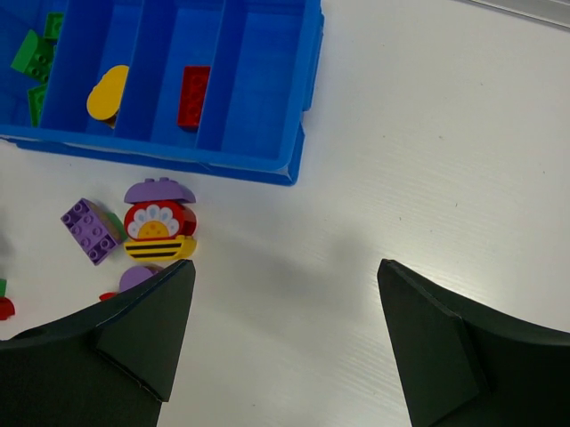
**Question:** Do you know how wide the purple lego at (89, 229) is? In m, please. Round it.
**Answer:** Maybe 0.04 metres.

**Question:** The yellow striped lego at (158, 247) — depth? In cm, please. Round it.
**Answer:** The depth is 34 centimetres.

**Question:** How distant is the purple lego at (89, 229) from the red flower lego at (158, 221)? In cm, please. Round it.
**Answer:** It comes to 7 centimetres.

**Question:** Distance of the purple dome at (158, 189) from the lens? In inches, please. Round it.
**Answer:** It's 14 inches away.

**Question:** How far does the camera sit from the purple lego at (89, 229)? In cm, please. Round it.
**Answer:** I'd estimate 34 centimetres.

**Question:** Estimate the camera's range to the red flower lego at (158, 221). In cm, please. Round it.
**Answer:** Somewhere near 34 centimetres.

